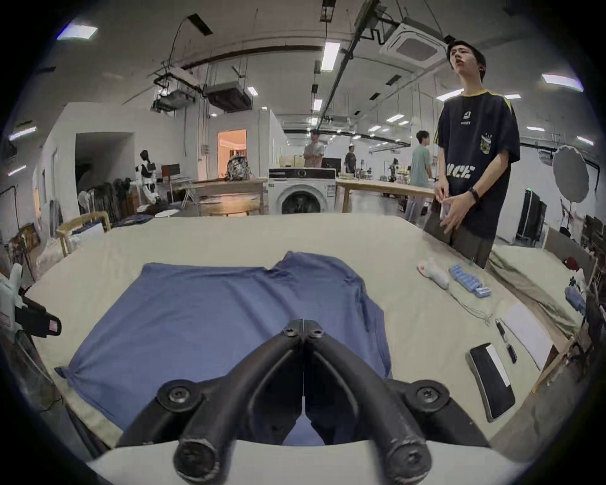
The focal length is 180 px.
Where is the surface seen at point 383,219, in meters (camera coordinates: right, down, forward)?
(0.490, -0.139, 1.009)

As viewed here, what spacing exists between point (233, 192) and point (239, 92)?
4626 millimetres

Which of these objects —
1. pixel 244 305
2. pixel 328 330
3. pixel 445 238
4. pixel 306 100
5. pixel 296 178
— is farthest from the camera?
pixel 306 100

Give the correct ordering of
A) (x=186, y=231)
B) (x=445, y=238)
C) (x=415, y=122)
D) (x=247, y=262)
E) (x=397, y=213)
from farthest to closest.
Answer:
(x=415, y=122) → (x=397, y=213) → (x=186, y=231) → (x=445, y=238) → (x=247, y=262)

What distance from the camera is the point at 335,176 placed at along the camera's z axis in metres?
1.451

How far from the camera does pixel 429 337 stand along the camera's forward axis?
0.852 feet

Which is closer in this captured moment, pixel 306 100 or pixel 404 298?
pixel 404 298

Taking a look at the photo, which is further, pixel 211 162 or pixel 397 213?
pixel 211 162

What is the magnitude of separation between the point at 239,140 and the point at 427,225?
677.7cm

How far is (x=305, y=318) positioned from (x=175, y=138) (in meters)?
6.832

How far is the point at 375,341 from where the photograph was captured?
0.891 feet

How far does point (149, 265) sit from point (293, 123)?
8.481m

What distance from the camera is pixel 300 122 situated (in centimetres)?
692.9

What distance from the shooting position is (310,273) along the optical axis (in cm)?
44.7

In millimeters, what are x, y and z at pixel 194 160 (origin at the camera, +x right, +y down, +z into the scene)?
(-3588, -2728, 4848)

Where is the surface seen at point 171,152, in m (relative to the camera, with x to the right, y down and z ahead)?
(-4.239, -2.892, 4.302)

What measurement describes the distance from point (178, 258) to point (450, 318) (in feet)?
2.653

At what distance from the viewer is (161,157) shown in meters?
3.918

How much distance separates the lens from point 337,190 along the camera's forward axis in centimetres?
155.7

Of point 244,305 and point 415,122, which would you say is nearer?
point 244,305

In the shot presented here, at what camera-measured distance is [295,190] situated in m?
1.488

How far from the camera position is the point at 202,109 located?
14.356 ft

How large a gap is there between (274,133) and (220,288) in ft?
23.530
